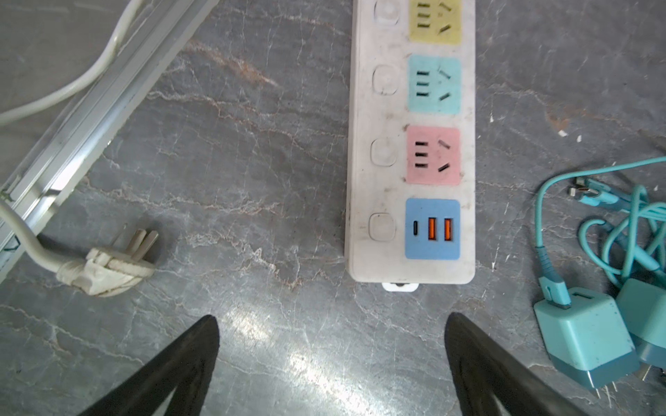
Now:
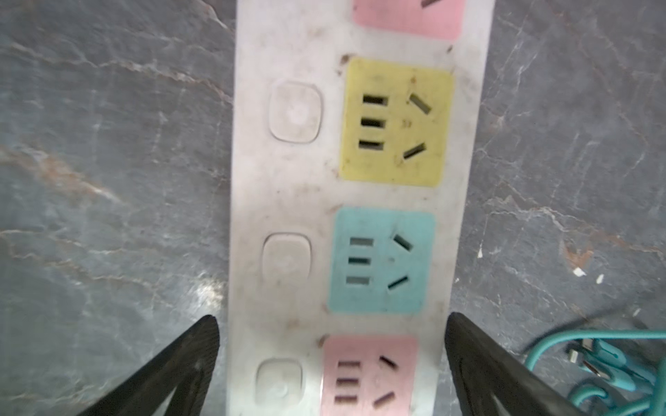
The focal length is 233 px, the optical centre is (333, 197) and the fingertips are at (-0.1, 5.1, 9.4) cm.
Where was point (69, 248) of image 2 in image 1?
[249, 112]
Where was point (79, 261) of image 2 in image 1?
[253, 120]
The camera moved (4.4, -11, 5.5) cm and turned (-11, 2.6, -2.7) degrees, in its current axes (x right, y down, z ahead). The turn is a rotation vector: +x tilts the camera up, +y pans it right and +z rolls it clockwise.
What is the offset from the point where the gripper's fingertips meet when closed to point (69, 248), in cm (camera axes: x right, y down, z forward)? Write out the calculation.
Same point in image 1: (249, 112)
Lens distortion: small
Without the rotation = (249, 112) rotated by (11, -2.6, 2.7) degrees = (233, 50)
Parallax in y = 50 - 248 = -198 px
Pixels from centre = 50 - 197 = -147 px
Depth = (focal length · move down - pixels from centre · move ahead) / parallax = (233 · (-11) - (-147) · 5.5) / (-198) = (-2563 - (-808.5)) / (-198) = -1754.5 / (-198) = 8.9 cm
Right of the camera = (x - centre x) · depth / focal length = (69 - 333) · 8.9 / 233 = -10.1 cm
Down from the camera = (y - centre y) · depth / focal length = (248 - 197) · 8.9 / 233 = 1.9 cm
From the fingertips = (right, down, depth) - fingertips = (-10.1, 1.9, 8.9) - (-0.1, 5.1, 9.4) = (-10.0, -3.2, -0.5) cm
Is that point where the fingertips would close? no
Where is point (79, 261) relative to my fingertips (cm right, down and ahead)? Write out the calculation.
Same point in image 1: (253, 120)
Lens distortion: small
Without the rotation = (253, 120) rotated by (11, -2.6, 2.7) degrees = (238, 60)
Parallax in y = 60 - 261 = -201 px
Pixels from centre = 60 - 197 = -137 px
Depth = (focal length · move down - pixels from centre · move ahead) / parallax = (233 · (-11) - (-137) · 5.5) / (-201) = (-2563 - (-753.5)) / (-201) = -1809.5 / (-201) = 9.0 cm
Right of the camera = (x - centre x) · depth / focal length = (79 - 333) · 9.0 / 233 = -9.8 cm
Down from the camera = (y - centre y) · depth / focal length = (261 - 197) · 9.0 / 233 = 2.5 cm
From the fingertips = (right, down, depth) - fingertips = (-9.8, 2.5, 9.0) - (-0.1, 5.1, 9.4) = (-9.7, -2.6, -0.4) cm
Is that point where the fingertips would close? no
